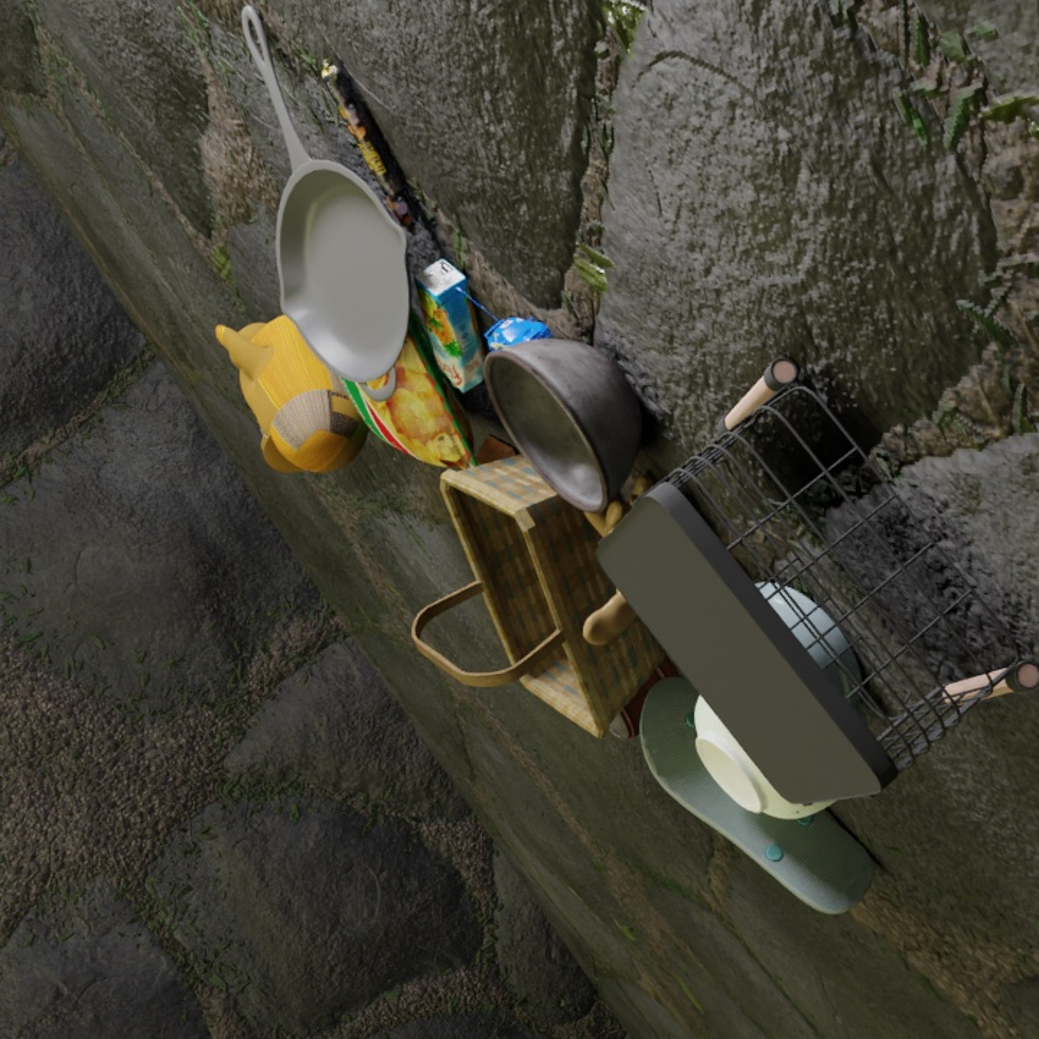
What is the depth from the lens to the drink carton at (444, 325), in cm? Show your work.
Opposite edges: (432, 262), (468, 392)
Real size across the view ≈ 11.8 cm
Size in the image = √((468 - 432)² + (392 - 262)²) = 135 px
Focal length ≈ 1320 px
Distance from the camera = focal length × real size / size in the image = 1320 × 11.8 / 135 = 115.4 cm
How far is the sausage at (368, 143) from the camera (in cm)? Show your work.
Opposite edges: (326, 59), (413, 224)
Real size across the view ≈ 15.3 cm
Size in the image = √((413 - 326)² + (224 - 59)²) = 187 px
Distance from the camera = focal length × real size / size in the image = 1320 × 15.3 / 187 = 108.0 cm
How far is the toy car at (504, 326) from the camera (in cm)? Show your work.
Opposite edges: (468, 303), (552, 336)
Real size across the view ≈ 7.2 cm
Size in the image = √((552 - 468)² + (336 - 303)²) = 90 px
Distance from the camera = focal length × real size / size in the image = 1320 × 7.2 / 90 = 105.6 cm
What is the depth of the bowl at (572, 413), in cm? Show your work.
Opposite edges: (576, 340), (577, 507)
Real size across the view ≈ 12.7 cm
Size in the image = √((577 - 576)² + (507 - 340)²) = 167 px
Distance from the camera = focal length × real size / size in the image = 1320 × 12.7 / 167 = 100.4 cm
